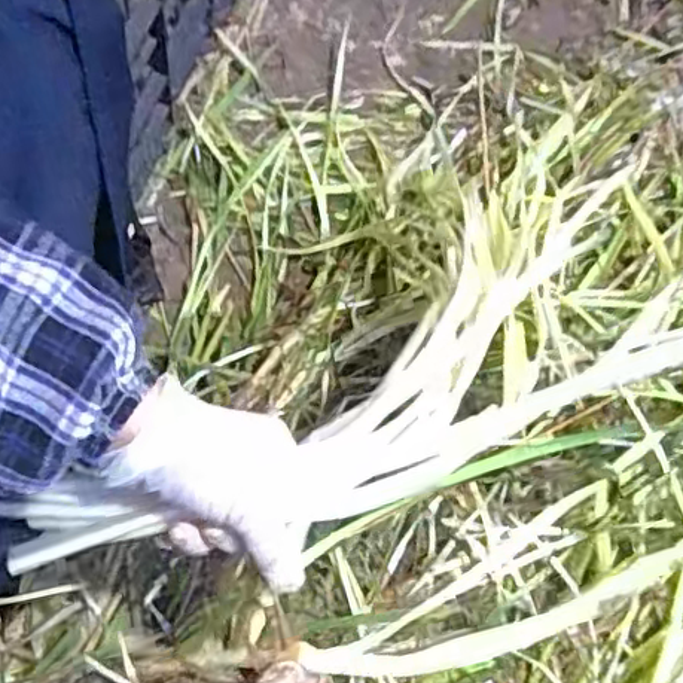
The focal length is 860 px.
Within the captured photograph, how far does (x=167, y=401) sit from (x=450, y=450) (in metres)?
0.154

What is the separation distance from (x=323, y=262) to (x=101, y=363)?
0.418 metres

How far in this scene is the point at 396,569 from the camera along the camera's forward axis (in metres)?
0.562

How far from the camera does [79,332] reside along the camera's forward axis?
353 mm

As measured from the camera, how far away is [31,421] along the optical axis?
347mm

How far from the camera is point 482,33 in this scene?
2.797 ft

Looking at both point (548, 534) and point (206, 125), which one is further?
point (206, 125)

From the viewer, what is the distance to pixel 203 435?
388 mm

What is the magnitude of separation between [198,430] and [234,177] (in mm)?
437

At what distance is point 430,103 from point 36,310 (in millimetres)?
560

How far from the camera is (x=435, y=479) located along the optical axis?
452 millimetres

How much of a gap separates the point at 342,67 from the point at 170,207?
8.14 inches

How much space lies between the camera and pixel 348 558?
564mm

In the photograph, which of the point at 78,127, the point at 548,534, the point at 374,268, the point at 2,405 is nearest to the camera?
the point at 2,405

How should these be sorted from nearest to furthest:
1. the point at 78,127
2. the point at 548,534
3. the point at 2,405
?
the point at 2,405
the point at 78,127
the point at 548,534

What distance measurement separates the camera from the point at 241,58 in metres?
0.825

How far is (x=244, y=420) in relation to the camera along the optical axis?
416 mm

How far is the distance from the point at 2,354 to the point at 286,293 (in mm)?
424

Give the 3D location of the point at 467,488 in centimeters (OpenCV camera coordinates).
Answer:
(8.3, 9.7, 56.9)

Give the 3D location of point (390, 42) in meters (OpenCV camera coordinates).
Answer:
(0.045, -0.281, 0.848)

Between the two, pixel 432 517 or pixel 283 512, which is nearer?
pixel 283 512

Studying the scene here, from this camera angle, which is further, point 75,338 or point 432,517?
point 432,517

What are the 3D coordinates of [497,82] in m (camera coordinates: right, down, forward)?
(0.141, -0.235, 0.823)
